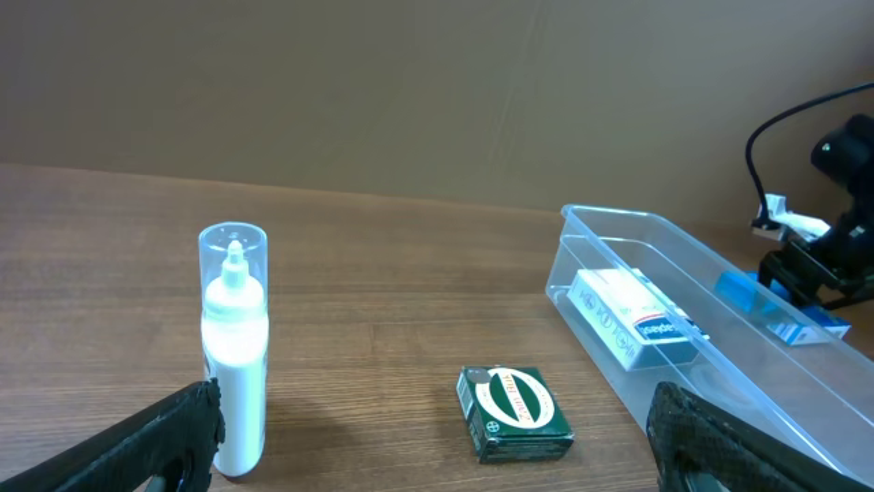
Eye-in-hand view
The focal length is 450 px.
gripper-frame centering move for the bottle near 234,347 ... 9.3cm left / 5.8cm down.
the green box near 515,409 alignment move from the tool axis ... 5.2cm right / 15.7cm down.
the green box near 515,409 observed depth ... 29.8cm.
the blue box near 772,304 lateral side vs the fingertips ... Right.
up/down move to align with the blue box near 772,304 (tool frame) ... 13.2cm down.
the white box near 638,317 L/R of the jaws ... Right.
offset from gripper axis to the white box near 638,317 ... 15.8cm right / 13.2cm down.
